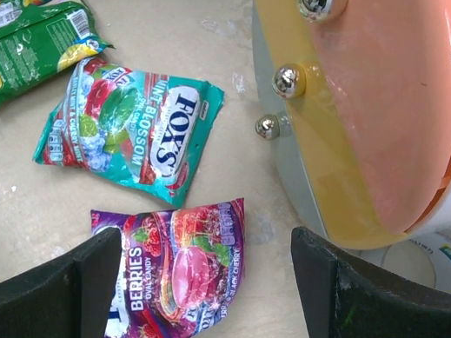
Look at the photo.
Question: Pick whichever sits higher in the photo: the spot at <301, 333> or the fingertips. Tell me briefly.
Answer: In the photo, the fingertips appear higher than the spot at <301, 333>.

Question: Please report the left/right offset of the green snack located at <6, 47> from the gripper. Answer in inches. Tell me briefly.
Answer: About 8.1 inches to the left, I think.

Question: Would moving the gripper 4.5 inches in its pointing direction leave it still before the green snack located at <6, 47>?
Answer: yes

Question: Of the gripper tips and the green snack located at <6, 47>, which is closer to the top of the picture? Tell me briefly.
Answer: The green snack located at <6, 47> is closer to the top edge than the gripper tips.

